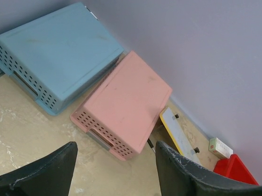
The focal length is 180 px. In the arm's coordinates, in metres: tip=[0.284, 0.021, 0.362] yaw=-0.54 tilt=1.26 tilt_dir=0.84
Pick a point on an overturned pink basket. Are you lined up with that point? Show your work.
Overturned pink basket: at (123, 105)
Where the gripper would land if lowered vertically: (45, 173)
Error right in the picture ≈ 0.158 m
Error up in the picture ≈ 0.174 m
Picture right, in the arm's axes = (cos(yaw), sin(yaw)) = (cos(-0.54), sin(-0.54)) = (0.858, -0.514)
Picture up, in the arm's axes = (-sin(yaw), cos(yaw)) = (0.514, 0.858)
Move = error right × picture right + error up × picture up = 0.158 × (0.858, -0.514) + 0.174 × (0.514, 0.858) = (0.225, 0.068) m
Goal = tip + move = (0.284, 0.021) + (0.225, 0.068) = (0.509, 0.089) m
Distance to move = √(0.225² + 0.068²) = 0.235 m
Lined up (within 0.02 m)? 0.235 ≥ 0.02, so no
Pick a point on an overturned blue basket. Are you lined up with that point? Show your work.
Overturned blue basket: at (57, 52)
Where the gripper would land if lowered vertically: (45, 173)
Error right in the picture ≈ -0.027 m, after correcting for the viewing angle (in raw pixels, the point is right of the landing spot)
Error up in the picture ≈ 0.273 m
Picture right, in the arm's axes = (cos(yaw), sin(yaw)) = (cos(-0.54), sin(-0.54)) = (0.858, -0.514)
Picture up, in the arm's axes = (-sin(yaw), cos(yaw)) = (0.514, 0.858)
Move = error right × picture right + error up × picture up = -0.027 × (0.858, -0.514) + 0.273 × (0.514, 0.858) = (0.117, 0.248) m
Goal = tip + move = (0.284, 0.021) + (0.117, 0.248) = (0.401, 0.269) m
Distance to move = √(0.117² + 0.248²) = 0.274 m
Lined up (within 0.02 m)? 0.274 ≥ 0.02, so no
